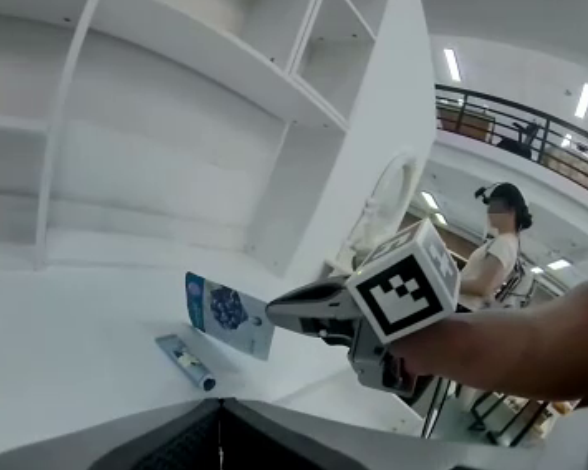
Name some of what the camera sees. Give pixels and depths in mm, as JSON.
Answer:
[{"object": "flat makeup packet", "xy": [226, 311], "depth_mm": 330}]

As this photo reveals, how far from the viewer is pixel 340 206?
142.8 cm

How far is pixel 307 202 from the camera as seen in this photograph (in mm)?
840

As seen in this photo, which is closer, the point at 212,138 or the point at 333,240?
the point at 212,138

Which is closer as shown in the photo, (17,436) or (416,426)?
(17,436)

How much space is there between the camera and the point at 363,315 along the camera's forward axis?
0.741 feet

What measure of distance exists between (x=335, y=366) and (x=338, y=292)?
280 mm

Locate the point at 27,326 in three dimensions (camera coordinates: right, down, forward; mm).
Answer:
(-329, 107, 185)

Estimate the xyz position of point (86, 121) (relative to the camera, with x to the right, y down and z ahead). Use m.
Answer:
(-0.464, -0.299, 0.452)

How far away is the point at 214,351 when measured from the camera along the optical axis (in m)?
0.340

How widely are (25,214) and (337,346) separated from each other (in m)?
0.808

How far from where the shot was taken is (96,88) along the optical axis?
444mm

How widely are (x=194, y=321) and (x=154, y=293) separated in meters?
0.116

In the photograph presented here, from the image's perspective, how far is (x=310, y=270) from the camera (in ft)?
4.907

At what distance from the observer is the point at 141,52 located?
489 mm

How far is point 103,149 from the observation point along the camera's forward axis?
50.4 cm

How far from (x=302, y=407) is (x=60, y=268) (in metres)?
0.583

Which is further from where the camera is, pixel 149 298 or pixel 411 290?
pixel 149 298
